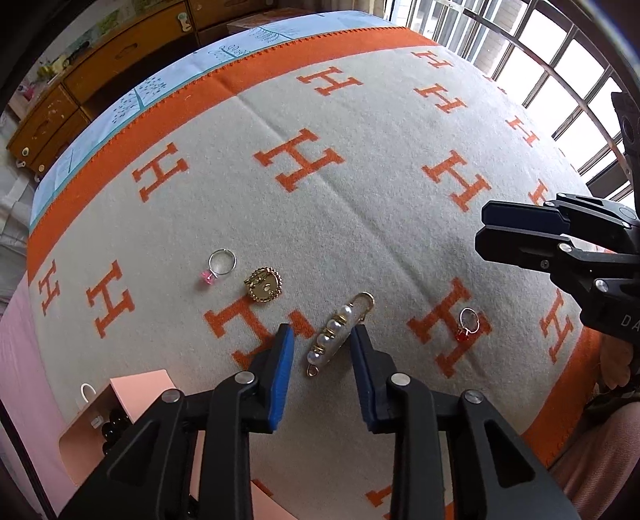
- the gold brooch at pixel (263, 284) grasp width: 20 mm.
